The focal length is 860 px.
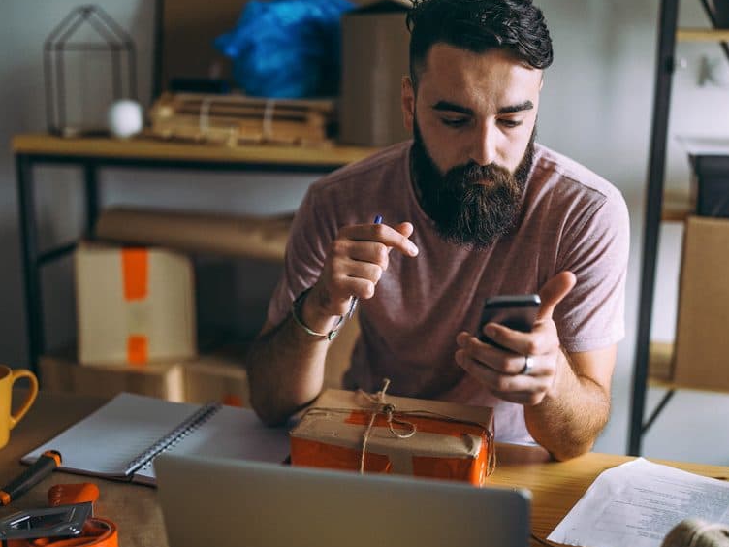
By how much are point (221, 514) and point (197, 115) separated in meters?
1.59

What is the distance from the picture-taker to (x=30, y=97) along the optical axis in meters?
2.55

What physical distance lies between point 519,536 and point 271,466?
0.20 m

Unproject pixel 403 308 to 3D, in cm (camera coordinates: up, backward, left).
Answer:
(-5, -128, -6)

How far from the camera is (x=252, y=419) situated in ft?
3.86

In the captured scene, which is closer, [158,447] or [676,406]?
[158,447]

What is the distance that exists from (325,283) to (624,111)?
1.34 metres

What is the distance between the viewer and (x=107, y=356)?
7.30ft

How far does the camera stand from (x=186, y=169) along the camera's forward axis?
2143 mm

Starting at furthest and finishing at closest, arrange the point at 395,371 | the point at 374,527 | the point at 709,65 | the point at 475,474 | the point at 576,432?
the point at 709,65
the point at 395,371
the point at 576,432
the point at 475,474
the point at 374,527

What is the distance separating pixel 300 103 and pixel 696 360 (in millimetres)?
1081

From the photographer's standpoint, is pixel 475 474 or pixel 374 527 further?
pixel 475 474

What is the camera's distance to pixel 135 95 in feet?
8.05

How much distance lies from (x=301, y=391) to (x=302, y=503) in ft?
1.71

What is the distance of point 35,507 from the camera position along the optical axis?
94 centimetres

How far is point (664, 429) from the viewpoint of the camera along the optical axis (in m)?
2.31

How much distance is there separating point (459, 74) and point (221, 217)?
1.27 m

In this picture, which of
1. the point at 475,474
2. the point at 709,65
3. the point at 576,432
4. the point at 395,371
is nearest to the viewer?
the point at 475,474

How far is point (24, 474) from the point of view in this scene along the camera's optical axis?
99 cm

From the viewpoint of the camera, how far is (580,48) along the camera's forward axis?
6.97ft

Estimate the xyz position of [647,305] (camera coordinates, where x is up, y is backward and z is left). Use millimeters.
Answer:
(-73, -1935, -636)

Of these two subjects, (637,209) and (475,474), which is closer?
(475,474)

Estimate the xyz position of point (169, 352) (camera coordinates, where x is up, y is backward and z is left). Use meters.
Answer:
(-0.21, -2.24, 0.51)
